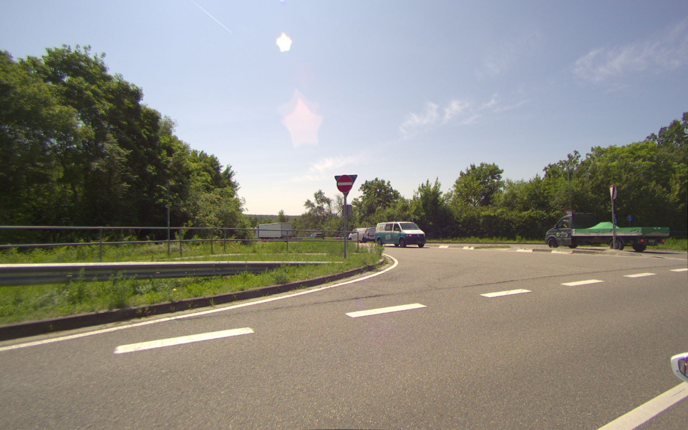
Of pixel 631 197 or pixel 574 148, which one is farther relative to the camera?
pixel 574 148

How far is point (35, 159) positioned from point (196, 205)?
9.04 meters

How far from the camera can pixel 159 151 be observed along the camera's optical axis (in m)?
24.7

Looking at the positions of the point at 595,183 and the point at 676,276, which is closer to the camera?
the point at 676,276

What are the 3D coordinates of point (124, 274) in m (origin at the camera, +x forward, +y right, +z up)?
(5.48, -3.44, -0.84)

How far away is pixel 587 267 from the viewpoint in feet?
35.2

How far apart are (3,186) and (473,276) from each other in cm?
2261

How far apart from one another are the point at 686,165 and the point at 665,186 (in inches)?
134

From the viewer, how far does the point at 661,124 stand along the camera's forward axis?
46304 mm

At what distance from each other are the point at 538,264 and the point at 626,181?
3549 centimetres

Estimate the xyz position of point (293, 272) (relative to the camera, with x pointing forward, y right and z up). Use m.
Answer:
(8.20, -1.24, -1.23)

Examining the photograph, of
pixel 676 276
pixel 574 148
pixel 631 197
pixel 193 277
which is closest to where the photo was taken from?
pixel 193 277

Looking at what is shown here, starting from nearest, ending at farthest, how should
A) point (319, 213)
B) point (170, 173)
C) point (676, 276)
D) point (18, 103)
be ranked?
point (676, 276), point (18, 103), point (170, 173), point (319, 213)

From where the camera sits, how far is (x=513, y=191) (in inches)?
1649

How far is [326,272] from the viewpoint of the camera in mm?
8660

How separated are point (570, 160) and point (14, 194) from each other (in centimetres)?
5281

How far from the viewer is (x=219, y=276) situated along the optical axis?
24.0 ft

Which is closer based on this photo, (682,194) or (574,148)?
(682,194)

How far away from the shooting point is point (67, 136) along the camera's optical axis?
18.7 metres

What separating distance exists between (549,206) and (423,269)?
3519 centimetres

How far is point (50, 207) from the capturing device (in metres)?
20.0

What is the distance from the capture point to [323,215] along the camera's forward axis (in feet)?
217

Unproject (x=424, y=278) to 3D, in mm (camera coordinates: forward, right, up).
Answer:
(8606, 1907, -1419)
